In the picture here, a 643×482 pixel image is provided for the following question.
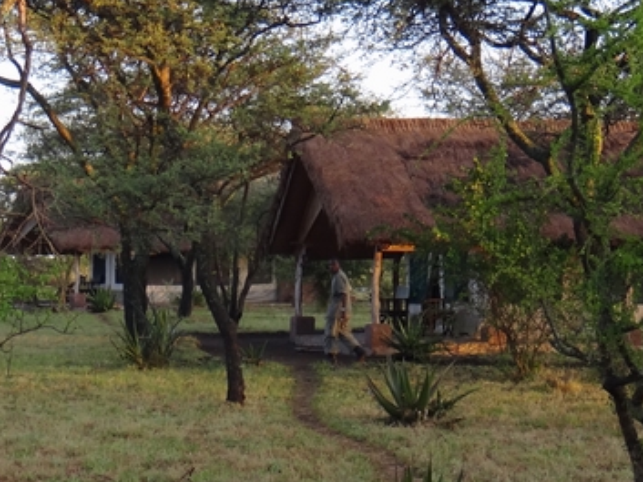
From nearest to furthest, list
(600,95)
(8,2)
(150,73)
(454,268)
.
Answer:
(600,95)
(8,2)
(454,268)
(150,73)

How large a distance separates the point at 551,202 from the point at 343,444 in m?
3.40

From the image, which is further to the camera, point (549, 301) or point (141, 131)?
point (141, 131)

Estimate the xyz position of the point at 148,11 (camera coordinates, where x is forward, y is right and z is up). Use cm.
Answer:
(1318, -182, 241)

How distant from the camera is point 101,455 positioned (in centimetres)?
834

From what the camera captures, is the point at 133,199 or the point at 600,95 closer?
the point at 600,95

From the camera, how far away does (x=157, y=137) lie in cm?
1373

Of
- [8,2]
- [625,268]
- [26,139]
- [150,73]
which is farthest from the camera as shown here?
[26,139]

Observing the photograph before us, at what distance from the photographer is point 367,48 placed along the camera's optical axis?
1499cm

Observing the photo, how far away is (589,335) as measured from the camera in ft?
20.5

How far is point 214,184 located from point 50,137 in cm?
460

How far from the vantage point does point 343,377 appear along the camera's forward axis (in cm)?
1418

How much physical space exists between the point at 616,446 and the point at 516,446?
2.21 ft

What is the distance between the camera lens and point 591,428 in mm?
9723

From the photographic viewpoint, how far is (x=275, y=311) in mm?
33405

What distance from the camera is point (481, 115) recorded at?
1282 cm

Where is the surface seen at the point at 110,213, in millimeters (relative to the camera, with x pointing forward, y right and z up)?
(12981, -2170, 281)

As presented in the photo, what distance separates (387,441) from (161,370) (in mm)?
6094

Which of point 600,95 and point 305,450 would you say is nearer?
point 600,95

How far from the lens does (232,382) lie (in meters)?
11.7

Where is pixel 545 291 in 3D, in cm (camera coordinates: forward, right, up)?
(605, 106, -24)

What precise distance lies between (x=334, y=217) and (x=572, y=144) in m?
10.7

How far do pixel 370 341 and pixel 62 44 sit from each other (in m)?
6.20
